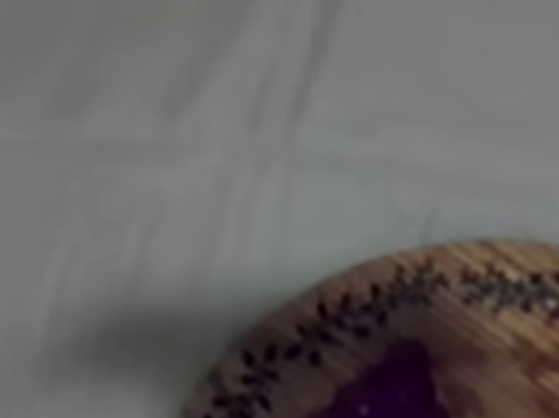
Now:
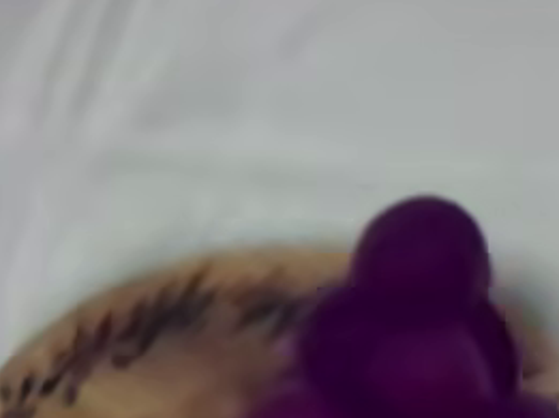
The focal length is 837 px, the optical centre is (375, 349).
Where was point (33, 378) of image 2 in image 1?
[276, 345]
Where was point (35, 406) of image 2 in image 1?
[277, 369]
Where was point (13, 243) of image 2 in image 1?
[245, 226]
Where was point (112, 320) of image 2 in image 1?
[350, 300]
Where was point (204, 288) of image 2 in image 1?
[433, 271]
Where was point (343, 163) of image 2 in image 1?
[539, 173]
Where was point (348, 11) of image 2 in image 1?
[533, 45]
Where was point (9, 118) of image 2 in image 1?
[231, 115]
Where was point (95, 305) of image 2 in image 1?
[334, 282]
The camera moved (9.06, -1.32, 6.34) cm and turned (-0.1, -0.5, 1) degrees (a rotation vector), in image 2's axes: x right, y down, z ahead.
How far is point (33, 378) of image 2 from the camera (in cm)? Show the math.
Match in image 1: (276, 345)
Lens distortion: too large to triangulate
Depth by eye ≈ 30.1 cm
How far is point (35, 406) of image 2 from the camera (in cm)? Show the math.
Match in image 1: (277, 369)
Lens distortion: too large to triangulate
Depth by eye ≈ 29.9 cm
